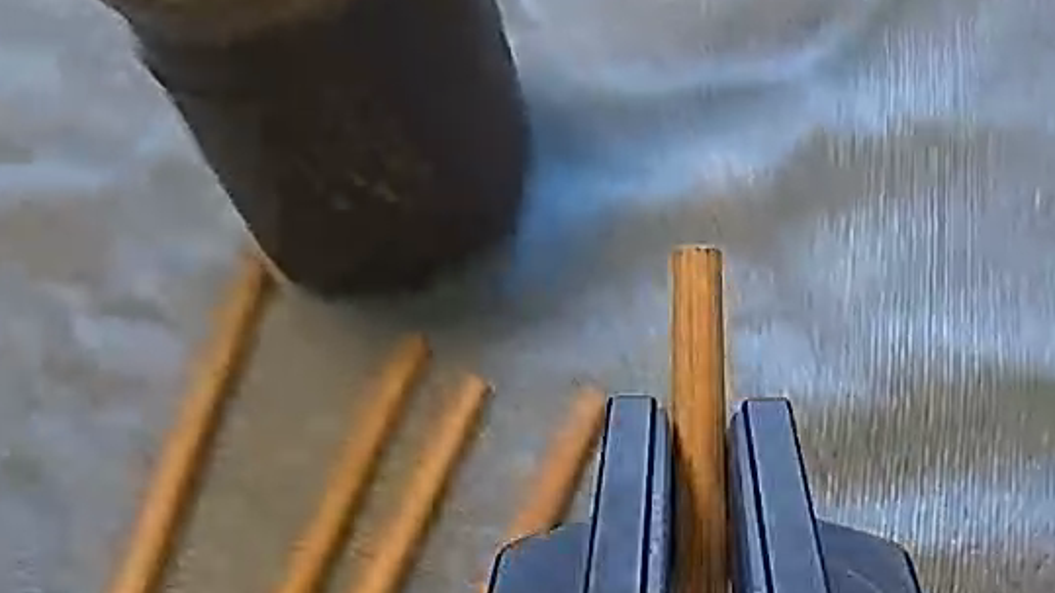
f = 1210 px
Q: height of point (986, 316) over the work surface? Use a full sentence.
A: Point (986, 316) is 0.000 meters above the work surface.
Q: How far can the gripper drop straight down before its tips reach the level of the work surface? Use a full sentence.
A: To bring its tips level with the work surface, the hand must descend 0.100 meters.
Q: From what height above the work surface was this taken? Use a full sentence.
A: The lens's height over the work surface is 0.220 meters.
